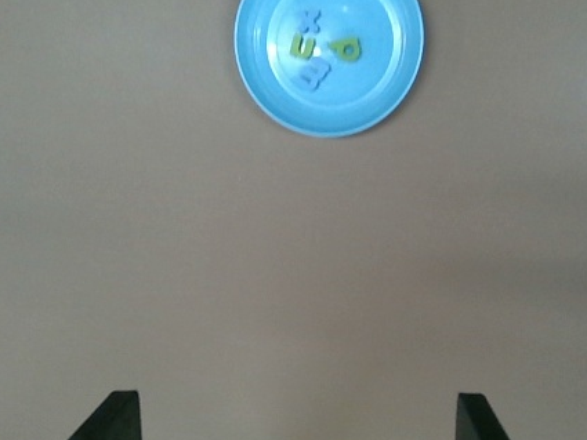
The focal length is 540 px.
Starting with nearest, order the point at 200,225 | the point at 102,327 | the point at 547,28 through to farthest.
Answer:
the point at 547,28 → the point at 200,225 → the point at 102,327

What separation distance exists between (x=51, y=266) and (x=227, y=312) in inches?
9.08

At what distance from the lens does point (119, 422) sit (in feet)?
0.456

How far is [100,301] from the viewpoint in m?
0.695

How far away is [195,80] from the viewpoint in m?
0.614

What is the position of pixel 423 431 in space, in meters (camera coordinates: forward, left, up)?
(0.662, -0.164, -0.267)

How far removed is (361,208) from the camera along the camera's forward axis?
2.015 feet

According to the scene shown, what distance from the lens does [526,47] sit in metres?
0.548

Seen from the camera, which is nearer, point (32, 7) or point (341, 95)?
point (341, 95)

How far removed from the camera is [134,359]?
705 millimetres

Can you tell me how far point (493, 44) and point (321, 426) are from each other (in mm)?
503

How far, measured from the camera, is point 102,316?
699 millimetres

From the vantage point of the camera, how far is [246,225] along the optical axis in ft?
2.102

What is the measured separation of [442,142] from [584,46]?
17.6 centimetres

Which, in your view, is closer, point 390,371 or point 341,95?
point 341,95

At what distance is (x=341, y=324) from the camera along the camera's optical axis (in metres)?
0.649

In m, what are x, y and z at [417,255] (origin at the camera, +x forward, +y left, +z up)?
(0.615, -0.145, -0.042)

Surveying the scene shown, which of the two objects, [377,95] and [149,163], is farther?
[149,163]

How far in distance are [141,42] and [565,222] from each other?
519 millimetres

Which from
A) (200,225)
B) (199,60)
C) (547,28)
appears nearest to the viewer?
(547,28)

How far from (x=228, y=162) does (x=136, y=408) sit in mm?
491

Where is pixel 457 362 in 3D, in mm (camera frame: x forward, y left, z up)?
(635, -199, -173)

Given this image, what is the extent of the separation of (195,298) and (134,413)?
53.0cm
